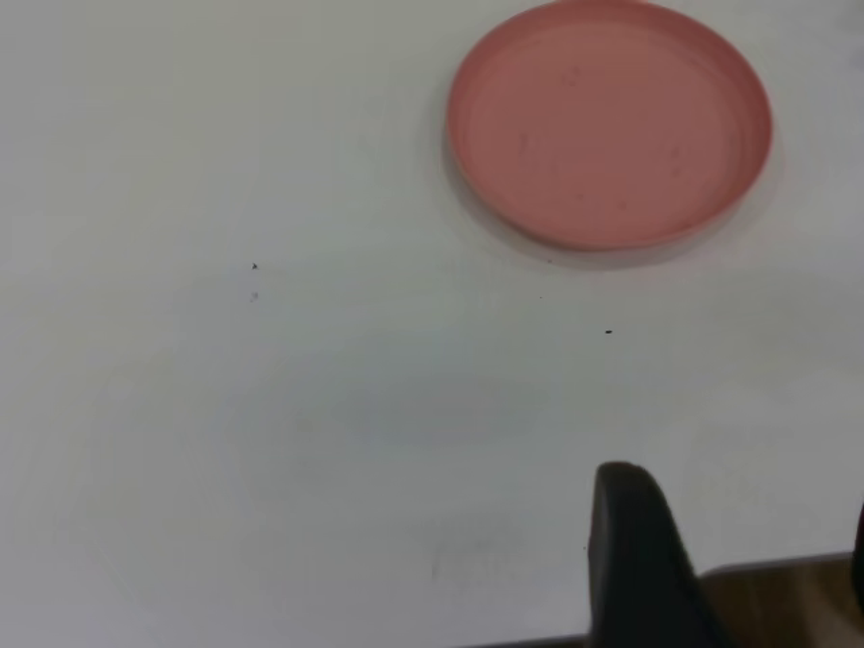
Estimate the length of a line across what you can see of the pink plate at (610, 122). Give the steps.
Physical size ~ 20.1 cm
Edge pixels: (447, 124), (771, 124)
Apparent size = 771 - 447 = 324 px
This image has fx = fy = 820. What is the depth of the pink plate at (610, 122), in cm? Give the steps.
Depth = focal length * physical size / apparent size = 820 * 20.1 / 324 = 50.9 cm
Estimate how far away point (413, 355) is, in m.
0.470
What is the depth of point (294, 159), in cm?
53.6
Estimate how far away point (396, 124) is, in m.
0.547
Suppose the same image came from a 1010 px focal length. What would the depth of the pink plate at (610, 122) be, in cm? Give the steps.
Depth = focal length * physical size / apparent size = 1010 * 20.1 / 324 = 62.7 cm
